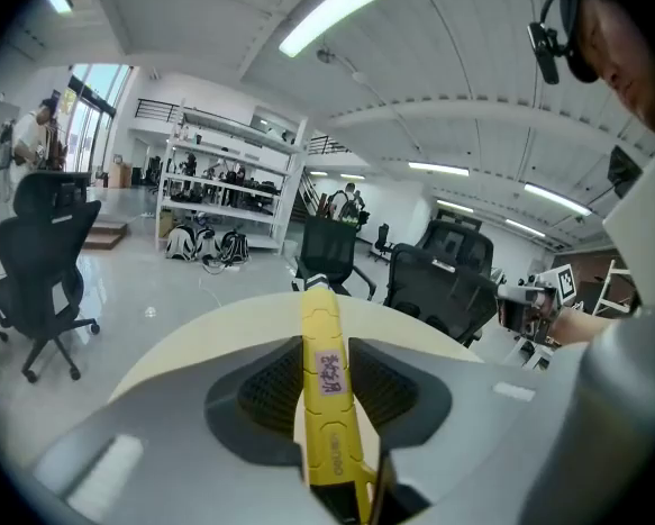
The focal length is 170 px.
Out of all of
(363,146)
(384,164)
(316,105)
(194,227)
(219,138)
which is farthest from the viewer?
(219,138)

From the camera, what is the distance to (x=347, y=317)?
1.875 ft

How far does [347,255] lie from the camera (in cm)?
144.6

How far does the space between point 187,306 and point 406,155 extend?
4.733 meters

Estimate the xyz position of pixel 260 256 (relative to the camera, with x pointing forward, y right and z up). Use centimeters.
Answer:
(270.9, -112.3, 8.8)

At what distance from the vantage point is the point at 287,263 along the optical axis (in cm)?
286.3

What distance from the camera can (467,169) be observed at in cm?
216.0

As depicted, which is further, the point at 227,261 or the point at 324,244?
the point at 227,261

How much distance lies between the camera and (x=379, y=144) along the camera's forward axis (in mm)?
3279

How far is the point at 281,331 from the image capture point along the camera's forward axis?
416mm

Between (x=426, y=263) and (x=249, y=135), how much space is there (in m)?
2.866

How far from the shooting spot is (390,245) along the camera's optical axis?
5059 mm

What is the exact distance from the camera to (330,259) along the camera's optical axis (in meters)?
1.394

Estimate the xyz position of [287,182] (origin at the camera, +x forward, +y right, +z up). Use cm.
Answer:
(292.2, -75.3, 148.8)

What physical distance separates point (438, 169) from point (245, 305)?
11.800 ft

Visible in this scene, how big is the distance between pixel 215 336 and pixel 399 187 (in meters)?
5.521

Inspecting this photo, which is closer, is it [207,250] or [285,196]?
[207,250]

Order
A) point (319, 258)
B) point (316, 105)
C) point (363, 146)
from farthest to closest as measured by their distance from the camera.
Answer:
point (363, 146) > point (316, 105) > point (319, 258)

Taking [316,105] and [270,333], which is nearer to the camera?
[270,333]

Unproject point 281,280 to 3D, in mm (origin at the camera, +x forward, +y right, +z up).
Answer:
(2241, -621, -246)

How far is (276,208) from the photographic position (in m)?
3.150

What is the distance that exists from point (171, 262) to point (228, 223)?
152.7 cm

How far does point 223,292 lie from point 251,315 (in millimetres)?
1447
